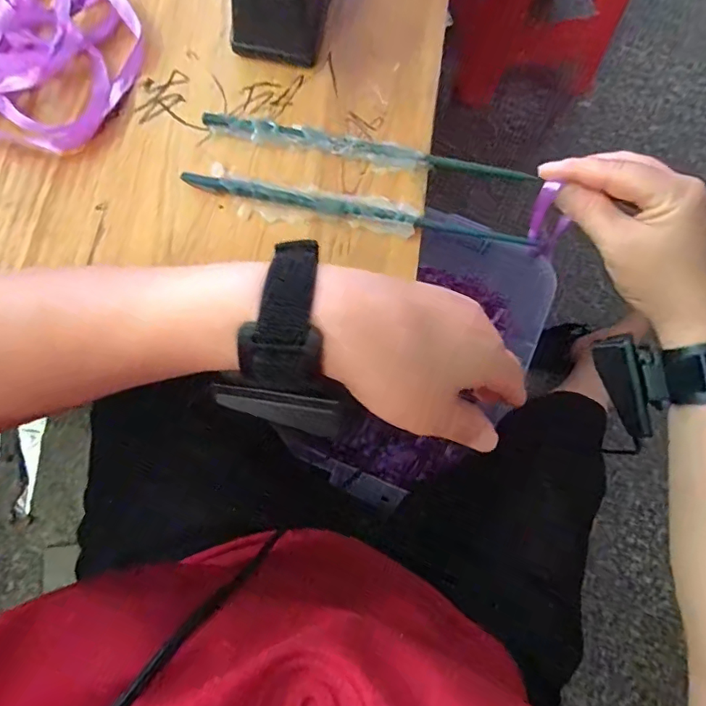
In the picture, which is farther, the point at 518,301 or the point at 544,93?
the point at 544,93

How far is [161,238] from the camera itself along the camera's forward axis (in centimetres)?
31.6

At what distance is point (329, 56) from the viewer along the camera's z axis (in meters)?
0.36

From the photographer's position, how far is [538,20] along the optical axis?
1142 millimetres

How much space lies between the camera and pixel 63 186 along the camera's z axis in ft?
1.06

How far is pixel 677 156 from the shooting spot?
4.119 ft

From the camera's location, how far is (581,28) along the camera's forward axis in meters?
1.15

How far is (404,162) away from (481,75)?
101.1 cm

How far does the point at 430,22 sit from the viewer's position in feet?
1.24

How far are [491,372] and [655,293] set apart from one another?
13.7 cm

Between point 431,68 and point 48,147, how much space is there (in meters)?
0.27

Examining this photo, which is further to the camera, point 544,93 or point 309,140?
point 544,93

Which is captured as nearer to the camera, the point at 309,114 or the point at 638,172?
the point at 638,172

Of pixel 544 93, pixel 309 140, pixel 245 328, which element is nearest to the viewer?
pixel 245 328

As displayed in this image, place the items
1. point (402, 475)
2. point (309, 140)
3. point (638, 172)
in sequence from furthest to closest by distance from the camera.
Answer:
point (402, 475) > point (309, 140) > point (638, 172)

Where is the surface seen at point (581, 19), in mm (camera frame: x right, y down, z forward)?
(522, -760, 1140)

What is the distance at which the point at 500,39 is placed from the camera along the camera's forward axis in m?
1.12

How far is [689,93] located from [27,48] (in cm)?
153.6

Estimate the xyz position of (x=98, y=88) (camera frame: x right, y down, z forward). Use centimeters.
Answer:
(-17.2, -17.9, 33.8)

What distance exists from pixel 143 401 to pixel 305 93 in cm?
36.2

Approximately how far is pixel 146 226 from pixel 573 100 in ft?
4.09

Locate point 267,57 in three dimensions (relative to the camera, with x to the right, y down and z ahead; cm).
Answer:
(-6.2, -21.3, 36.0)

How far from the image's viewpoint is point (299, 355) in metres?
0.21
